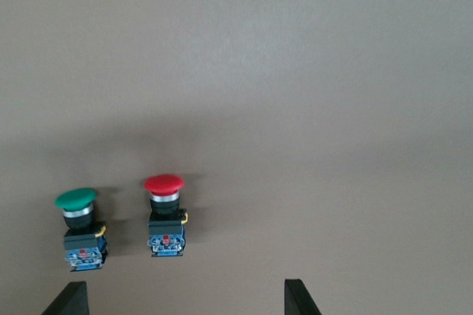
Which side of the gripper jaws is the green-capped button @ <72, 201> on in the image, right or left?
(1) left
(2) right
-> (1) left
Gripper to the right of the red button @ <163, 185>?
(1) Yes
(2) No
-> (1) Yes
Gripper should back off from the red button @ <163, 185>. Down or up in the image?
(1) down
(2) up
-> (1) down
